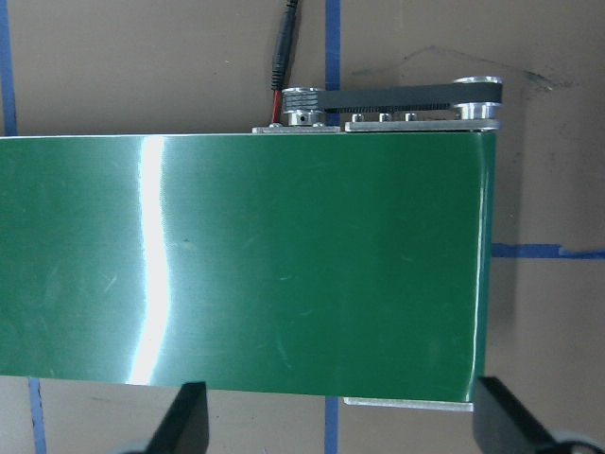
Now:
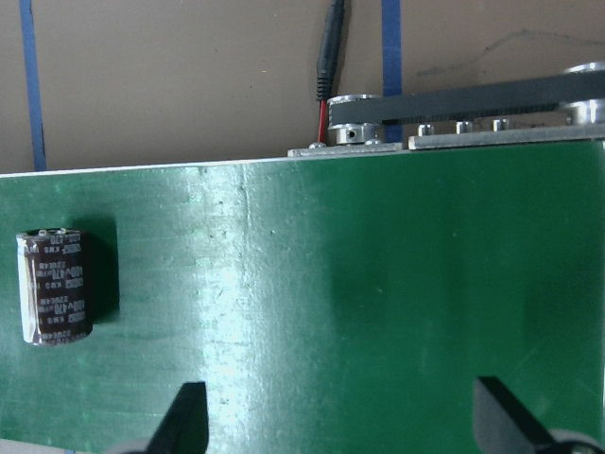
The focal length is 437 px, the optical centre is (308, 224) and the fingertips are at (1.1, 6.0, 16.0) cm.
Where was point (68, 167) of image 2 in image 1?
[41, 133]
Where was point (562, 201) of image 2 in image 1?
[450, 175]
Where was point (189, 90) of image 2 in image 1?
[159, 71]
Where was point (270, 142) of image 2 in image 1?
[231, 120]
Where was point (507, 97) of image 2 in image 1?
[416, 97]
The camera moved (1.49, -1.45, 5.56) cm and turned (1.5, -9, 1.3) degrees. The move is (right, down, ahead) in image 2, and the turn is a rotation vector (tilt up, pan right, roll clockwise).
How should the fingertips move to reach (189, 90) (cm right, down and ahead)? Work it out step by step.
In image 1: (159, 71)
Lens distortion: small
With the camera's turn undone = (159, 71) rotated by (-1.5, 9, -1.3) degrees = (230, 92)
Disparity in x = 230 − 189 = 41 px
Pixels from centre = 230 − 308 = -78 px
Depth = (focal length × move right − pixels from centre × move ahead) / disparity = (437 × 1.49 − (-78) × 5.56) / 41 = (651.13 − (-433.68)) / 41 = 1084.81 / 41 = 26.5 cm
Right of the camera = (x − centre x) × depth / focal length = (189 − 308) × 26.5 / 437 = -7.2 cm
Down from the camera = (y − centre y) × depth / focal length = (90 − 224) × 26.5 / 437 = -8.1 cm
From the fingertips = (right, down, depth) − fingertips = (-7.2, -8.1, 26.5) − (1.1, 6.0, 16.0) = (-8.3, -14.1, 10.5) cm
Between the fingers? no
